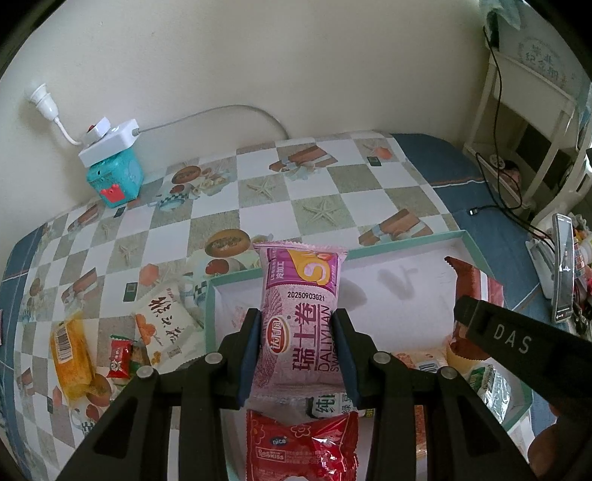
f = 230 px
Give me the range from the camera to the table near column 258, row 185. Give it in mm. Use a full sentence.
The table near column 258, row 185 appears at a camera distance of 316 mm.

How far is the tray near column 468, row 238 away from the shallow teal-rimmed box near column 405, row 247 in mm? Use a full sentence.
Between the tray near column 468, row 238 and the shallow teal-rimmed box near column 405, row 247, the distance is 93 mm.

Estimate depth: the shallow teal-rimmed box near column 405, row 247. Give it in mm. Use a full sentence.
The z-distance from the camera to the shallow teal-rimmed box near column 405, row 247 is 224 mm.

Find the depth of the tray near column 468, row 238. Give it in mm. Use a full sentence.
Seen from the camera, the tray near column 468, row 238 lies at a depth of 221 mm.

